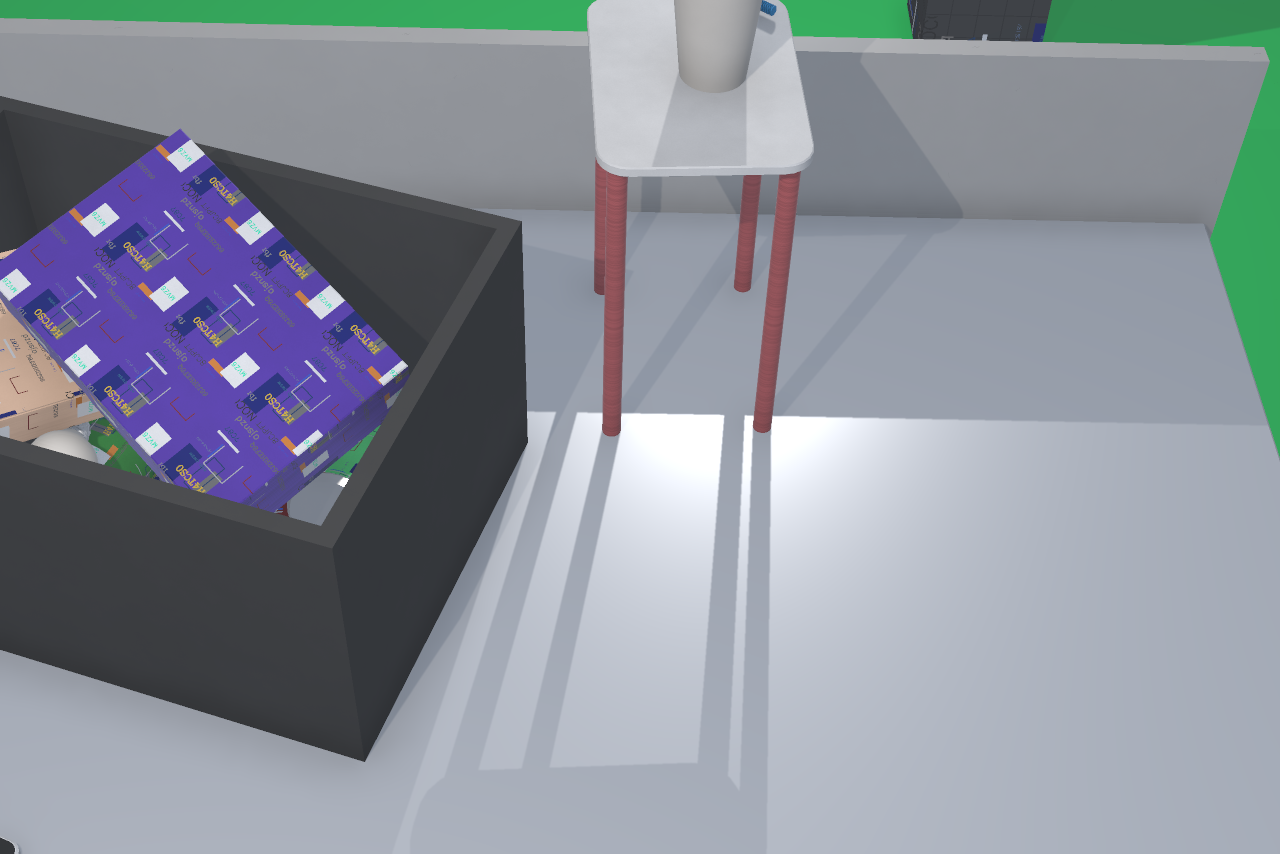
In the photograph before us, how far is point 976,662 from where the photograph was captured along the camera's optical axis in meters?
1.256

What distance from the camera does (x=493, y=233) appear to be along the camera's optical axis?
4.010 feet

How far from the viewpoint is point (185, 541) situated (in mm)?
1072

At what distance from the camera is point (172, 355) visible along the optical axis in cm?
112.4

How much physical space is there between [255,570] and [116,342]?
0.176 m

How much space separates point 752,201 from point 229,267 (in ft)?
1.502

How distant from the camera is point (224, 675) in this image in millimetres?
1168

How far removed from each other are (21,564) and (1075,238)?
90.3 centimetres

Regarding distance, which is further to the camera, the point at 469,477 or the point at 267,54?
the point at 267,54

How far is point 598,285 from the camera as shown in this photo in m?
1.492

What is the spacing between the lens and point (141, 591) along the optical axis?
112.8cm

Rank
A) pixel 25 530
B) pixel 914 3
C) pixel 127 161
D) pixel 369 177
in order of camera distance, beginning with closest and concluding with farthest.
pixel 25 530 → pixel 127 161 → pixel 369 177 → pixel 914 3

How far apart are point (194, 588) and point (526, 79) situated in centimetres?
55.9

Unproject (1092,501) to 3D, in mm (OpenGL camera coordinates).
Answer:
(337, -56, -1360)

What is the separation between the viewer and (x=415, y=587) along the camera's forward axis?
3.937ft

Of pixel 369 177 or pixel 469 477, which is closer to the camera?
pixel 469 477

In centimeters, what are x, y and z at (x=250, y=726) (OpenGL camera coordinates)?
(-25.7, -19.8, -120.5)
